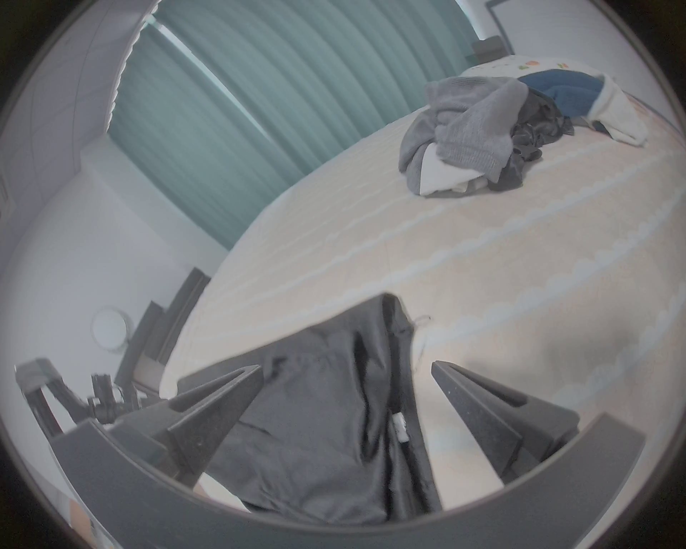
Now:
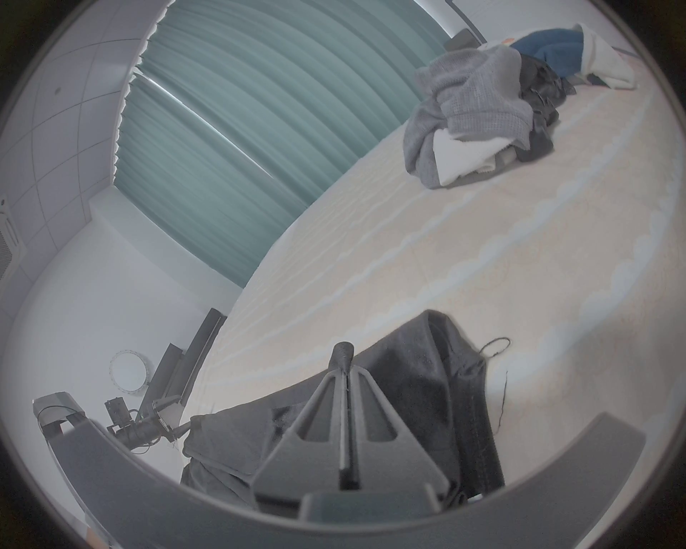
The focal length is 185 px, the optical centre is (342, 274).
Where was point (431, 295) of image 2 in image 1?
[391, 280]
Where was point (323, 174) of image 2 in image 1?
[323, 146]
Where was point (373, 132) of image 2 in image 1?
[381, 114]
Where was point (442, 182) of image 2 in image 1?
[421, 192]
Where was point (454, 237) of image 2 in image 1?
[418, 240]
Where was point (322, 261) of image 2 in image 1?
[312, 238]
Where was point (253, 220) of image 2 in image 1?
[246, 183]
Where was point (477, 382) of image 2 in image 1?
[406, 340]
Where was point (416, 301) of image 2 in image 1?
[380, 284]
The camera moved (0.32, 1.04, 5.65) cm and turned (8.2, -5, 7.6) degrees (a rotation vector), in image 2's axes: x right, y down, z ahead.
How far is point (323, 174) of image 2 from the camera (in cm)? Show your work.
Match in image 1: (323, 146)
Lens distortion: too large to triangulate
Depth: about 133.0 cm
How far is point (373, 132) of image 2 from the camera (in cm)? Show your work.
Match in image 1: (381, 114)
Lens distortion: too large to triangulate
Depth: about 108.1 cm
